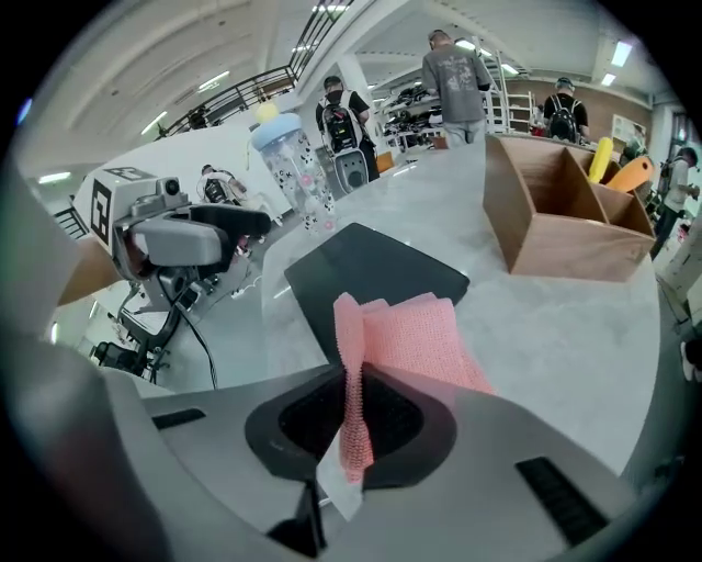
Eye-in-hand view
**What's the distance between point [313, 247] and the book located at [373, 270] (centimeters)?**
16.0 cm

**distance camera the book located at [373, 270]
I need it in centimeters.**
18.9 cm

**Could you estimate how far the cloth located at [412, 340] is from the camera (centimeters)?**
12.6 cm

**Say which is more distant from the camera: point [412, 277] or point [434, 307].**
point [412, 277]

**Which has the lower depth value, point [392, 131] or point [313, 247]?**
point [313, 247]

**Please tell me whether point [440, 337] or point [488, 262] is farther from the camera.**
point [488, 262]

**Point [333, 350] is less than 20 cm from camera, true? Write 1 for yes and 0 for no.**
1

